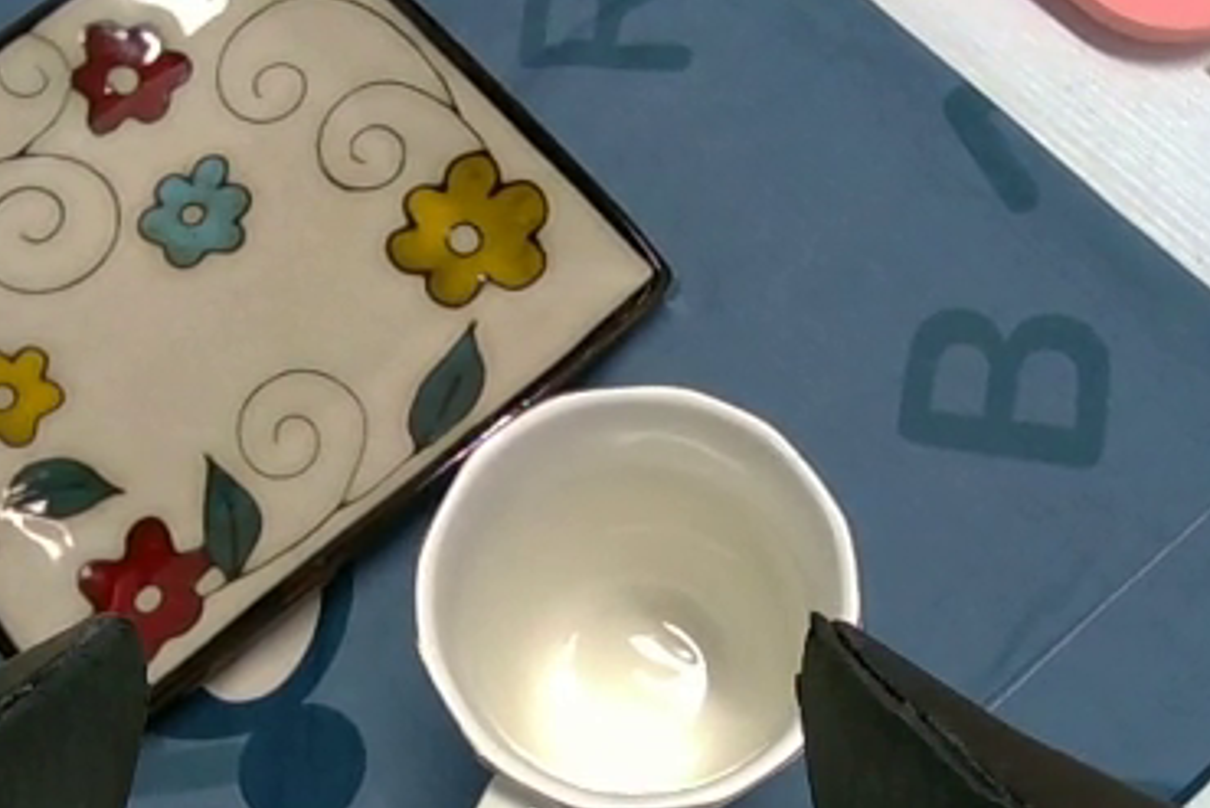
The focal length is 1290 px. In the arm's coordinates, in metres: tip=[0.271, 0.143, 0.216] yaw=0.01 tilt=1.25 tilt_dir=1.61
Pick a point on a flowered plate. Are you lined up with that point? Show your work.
Flowered plate: at (207, 260)
Going straight down, the gripper lands at: (526, 772)
Error right in the picture ≈ -0.106 m
Error up in the picture ≈ 0.170 m
Picture right, in the arm's axes = (cos(yaw), sin(yaw)) = (cos(0.01), sin(0.01)) = (1.000, 0.010)
Picture up, in the arm's axes = (-sin(yaw), cos(yaw)) = (-0.010, 1.000)
Move = error right * picture right + error up * picture up = -0.106 * (1.000, 0.010) + 0.170 * (-0.010, 1.000) = (-0.108, 0.169) m
New position = tip + move = (0.271, 0.143) + (-0.108, 0.169) = (0.163, 0.312) m
Length of the move = sqrt((-0.108)^2 + 0.169^2) = 0.201 m
Lined up (within 0.02 m)? 0.201 >= 0.02, so no
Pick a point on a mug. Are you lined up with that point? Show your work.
Mug: at (636, 551)
Going straight down, the gripper lands at: (526, 772)
Error right in the picture ≈ 0.022 m
Error up in the picture ≈ 0.055 m
Picture right, in the arm's axes = (cos(yaw), sin(yaw)) = (cos(0.01), sin(0.01)) = (1.000, 0.010)
Picture up, in the arm's axes = (-sin(yaw), cos(yaw)) = (-0.010, 1.000)
Move = error right * picture right + error up * picture up = 0.022 * (1.000, 0.010) + 0.055 * (-0.010, 1.000) = (0.021, 0.055) m
New position = tip + move = (0.271, 0.143) + (0.021, 0.055) = (0.292, 0.198) m
Length of the move = sqrt(0.021^2 + 0.055^2) = 0.059 m
Lined up (within 0.02 m)? 0.059 >= 0.02, so no
